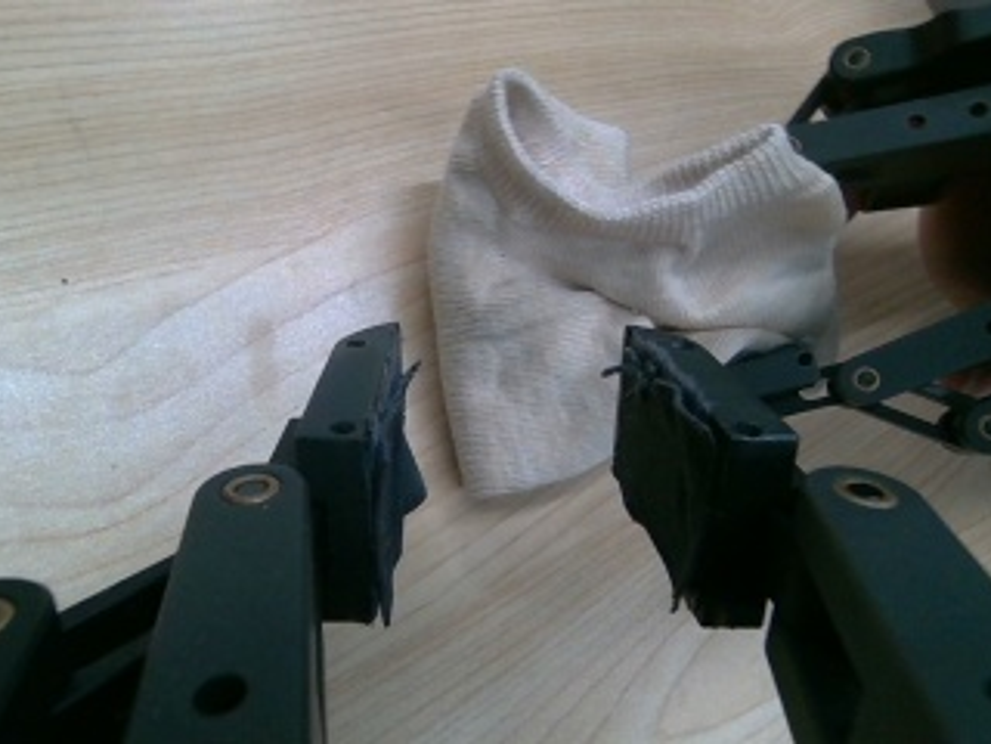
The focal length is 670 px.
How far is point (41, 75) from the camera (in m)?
0.140
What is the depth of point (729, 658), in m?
0.158
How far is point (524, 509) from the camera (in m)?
0.151
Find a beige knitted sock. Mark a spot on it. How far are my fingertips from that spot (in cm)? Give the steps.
Where the fingertips would meet: pixel (506, 384), depth ≈ 11.2 cm
Beige knitted sock: pixel (580, 252), depth ≈ 13.7 cm
Ahead = object depth − fingertip depth = 13.7 − 11.2 = 2.5 cm
Right of the fingertips ≈ 1.7 cm
Down from the fingertips ≈ -2.6 cm
Straight-line distance = √(ahead² + right² + down²) = √(2.5² + 1.7² + (-2.6)²) = 4.0 cm
